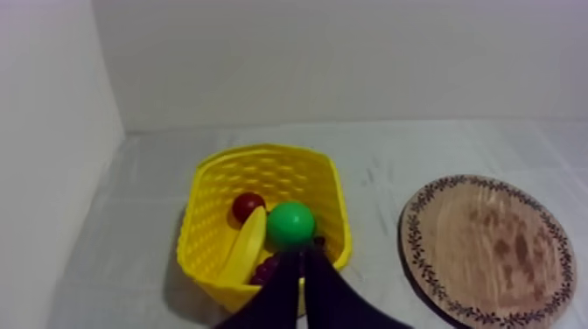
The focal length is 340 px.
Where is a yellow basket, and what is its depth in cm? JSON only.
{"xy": [200, 229], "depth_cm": 41.6}
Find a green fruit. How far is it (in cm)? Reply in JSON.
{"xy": [290, 223], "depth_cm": 43.5}
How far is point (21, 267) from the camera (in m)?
0.333
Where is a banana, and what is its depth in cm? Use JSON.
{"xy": [248, 250], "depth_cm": 41.7}
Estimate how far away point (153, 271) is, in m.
0.442
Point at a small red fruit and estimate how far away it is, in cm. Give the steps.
Location: (248, 206)
Endpoints: (233, 215), (259, 195)
Size in pixels = sqrt((259 - 233)**2 + (215 - 195)**2) = 33 px
Physical size ~ 4.8 cm
Depth = focal length * physical size / size in pixels = 340 * 4.8 / 33 = 49.5 cm
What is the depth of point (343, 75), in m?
0.672
